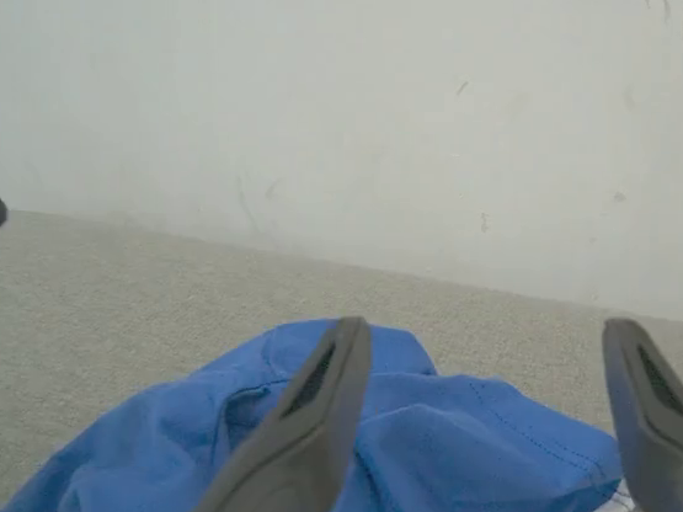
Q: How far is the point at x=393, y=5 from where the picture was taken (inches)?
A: approx. 20.4 inches
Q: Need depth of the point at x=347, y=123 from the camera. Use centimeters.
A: approx. 59.1 centimeters
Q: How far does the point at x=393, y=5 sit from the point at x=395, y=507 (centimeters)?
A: approx. 43.1 centimeters
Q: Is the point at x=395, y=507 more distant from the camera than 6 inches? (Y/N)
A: Y
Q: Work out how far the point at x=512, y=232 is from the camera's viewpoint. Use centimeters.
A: approx. 57.1 centimeters
